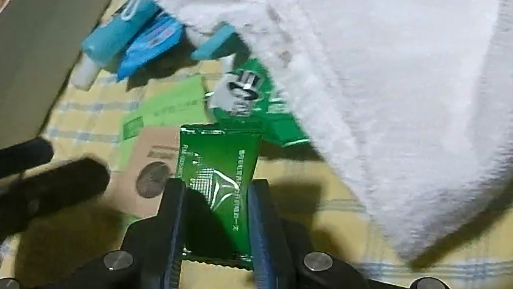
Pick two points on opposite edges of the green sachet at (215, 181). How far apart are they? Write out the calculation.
Actual size ≈ 5.1 cm
Opposite edges: (210, 262), (220, 126)
Size in the image = √((220 - 210)² + (262 - 126)²) = 136 px
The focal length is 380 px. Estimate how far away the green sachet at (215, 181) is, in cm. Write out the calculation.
Depth = focal length · actual size / size in the image = 380 · 5.1 / 136 = 14.2 cm
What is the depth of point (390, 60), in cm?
14.6
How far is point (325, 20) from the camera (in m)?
0.187
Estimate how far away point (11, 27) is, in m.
0.310
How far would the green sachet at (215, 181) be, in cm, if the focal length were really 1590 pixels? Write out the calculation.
Depth = focal length · actual size / size in the image = 1590 · 5.1 / 136 = 59.6 cm
